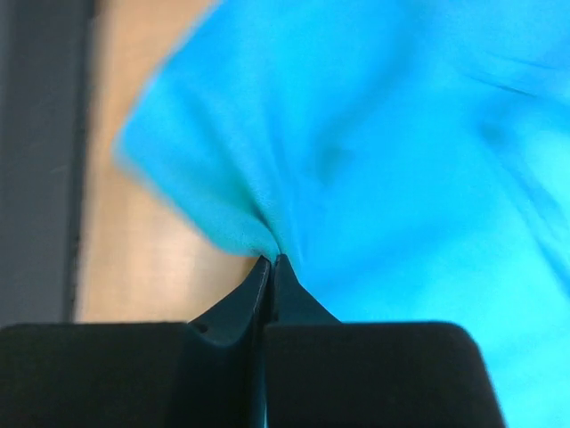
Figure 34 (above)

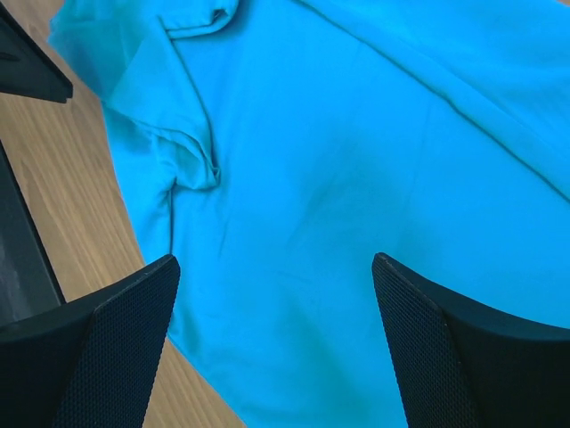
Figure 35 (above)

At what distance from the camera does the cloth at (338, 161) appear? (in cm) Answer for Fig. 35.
approx. 25.8 cm

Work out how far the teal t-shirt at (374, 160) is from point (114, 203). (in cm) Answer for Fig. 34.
approx. 14.2 cm

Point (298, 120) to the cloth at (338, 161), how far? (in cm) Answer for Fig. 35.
approx. 4.6 cm

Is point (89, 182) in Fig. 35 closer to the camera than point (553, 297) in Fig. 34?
no

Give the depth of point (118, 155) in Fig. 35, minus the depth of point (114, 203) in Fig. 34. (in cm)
13.4 cm

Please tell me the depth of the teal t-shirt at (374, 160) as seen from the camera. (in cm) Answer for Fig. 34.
approx. 18.0 cm

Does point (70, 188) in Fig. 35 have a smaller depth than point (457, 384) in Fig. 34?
no

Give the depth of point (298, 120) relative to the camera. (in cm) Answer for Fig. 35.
approx. 27.1 cm

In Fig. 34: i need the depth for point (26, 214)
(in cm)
approx. 19.2 cm

